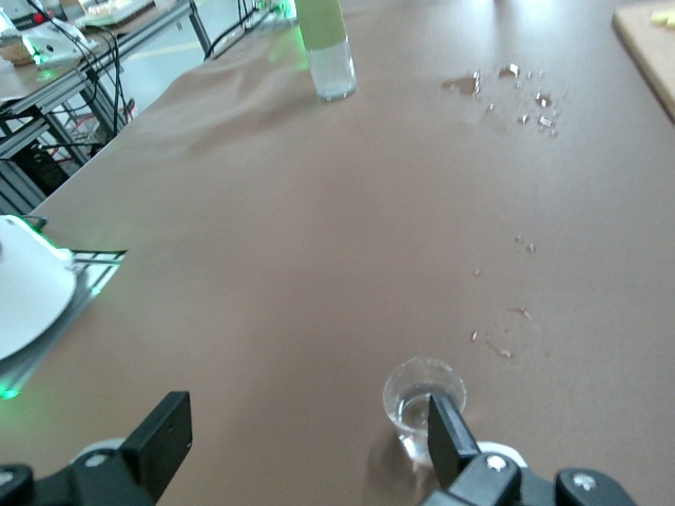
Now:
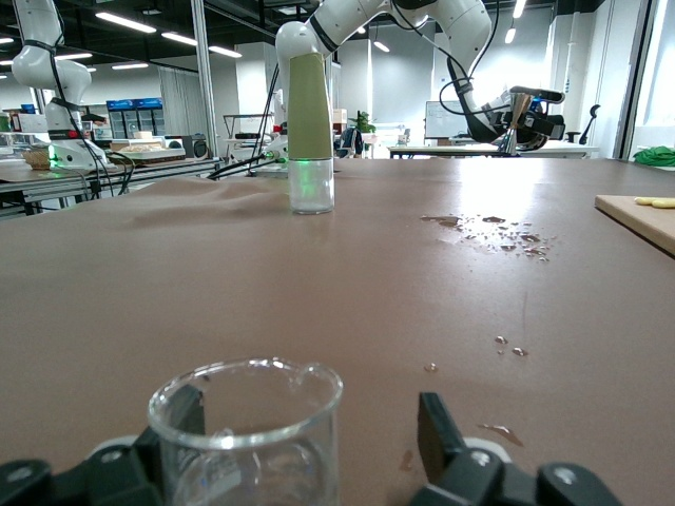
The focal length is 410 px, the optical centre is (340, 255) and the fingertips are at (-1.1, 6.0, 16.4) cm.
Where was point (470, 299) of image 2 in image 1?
[493, 196]
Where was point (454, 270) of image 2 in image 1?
[478, 161]
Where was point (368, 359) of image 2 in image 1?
[434, 273]
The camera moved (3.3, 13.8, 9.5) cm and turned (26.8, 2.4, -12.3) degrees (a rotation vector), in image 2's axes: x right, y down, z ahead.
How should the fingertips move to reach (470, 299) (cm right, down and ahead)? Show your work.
Match in image 1: (493, 196)
Lens distortion: small
With the camera's turn undone = (493, 196) rotated by (-26.8, -2.4, 12.3) degrees = (470, 426)
Disparity in y = 426 − 299 = 127 px
Pixels from centre = 426 − 255 = 171 px
Depth = (focal length × move down − pixels from centre × move ahead) / disparity = (410 × 13.8 − 171 × 9.5) / 127 = (5658 − 1624.5) / 127 = 4033.5 / 127 = 31.8 cm
Right of the camera = (x − centre x) × depth / focal length = (470 − 340) × 31.8 / 410 = 10.1 cm
Down from the camera = (y − centre y) × depth / focal length = (299 − 255) × 31.8 / 410 = 3.4 cm
Offset = (right, down, depth) − fingertips = (10.1, 3.4, 31.8) − (-1.1, 6.0, 16.4) = (11.2, -2.6, 15.4) cm
Between the fingers? no
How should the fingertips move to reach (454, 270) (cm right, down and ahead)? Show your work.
Match in image 1: (478, 161)
Lens distortion: small
With the camera's turn undone = (478, 161) rotated by (-26.8, -2.4, 12.3) degrees = (457, 385)
Disparity in y = 385 − 270 = 115 px
Pixels from centre = 385 − 255 = 130 px
Depth = (focal length × move down − pixels from centre × move ahead) / disparity = (410 × 13.8 − 130 × 9.5) / 115 = (5658 − 1235) / 115 = 4423 / 115 = 38.5 cm
Right of the camera = (x − centre x) × depth / focal length = (454 − 340) × 38.5 / 410 = 10.7 cm
Down from the camera = (y − centre y) × depth / focal length = (270 − 255) × 38.5 / 410 = 1.4 cm
Offset = (right, down, depth) − fingertips = (10.7, 1.4, 38.5) − (-1.1, 6.0, 16.4) = (11.8, -4.6, 22.1) cm
Between the fingers? no
